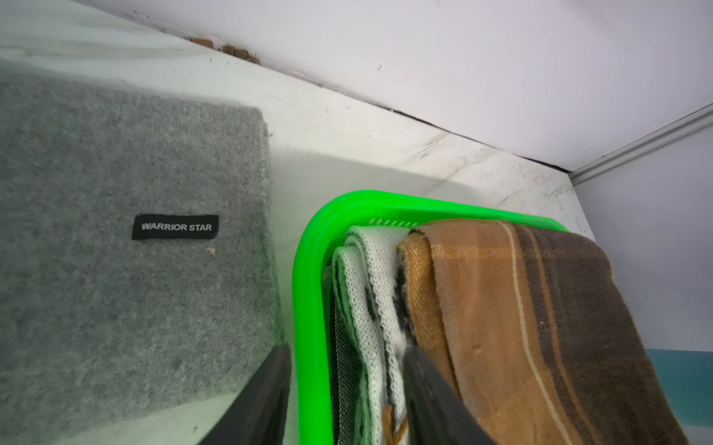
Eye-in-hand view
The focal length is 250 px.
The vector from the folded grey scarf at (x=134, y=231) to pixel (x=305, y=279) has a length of 0.117 meters.
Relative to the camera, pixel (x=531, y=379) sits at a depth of 0.183 meters.
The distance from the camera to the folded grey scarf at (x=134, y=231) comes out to 0.165 meters.
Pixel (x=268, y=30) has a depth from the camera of 0.285 meters.
